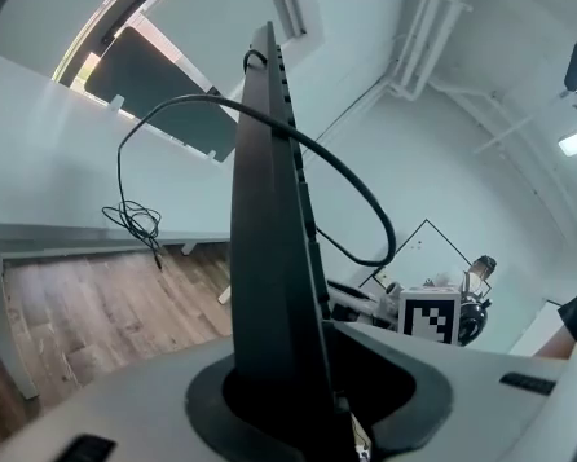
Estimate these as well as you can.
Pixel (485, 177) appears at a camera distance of 5.1 feet.
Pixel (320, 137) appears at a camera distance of 5.5 feet.
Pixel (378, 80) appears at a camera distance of 4.6 feet.
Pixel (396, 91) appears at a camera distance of 5.2 feet.
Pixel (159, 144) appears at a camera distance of 1.6 feet.
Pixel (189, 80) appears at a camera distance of 1.3 feet.
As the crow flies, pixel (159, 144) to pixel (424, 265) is 7.4 feet.
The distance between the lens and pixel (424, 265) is 5.7 feet.
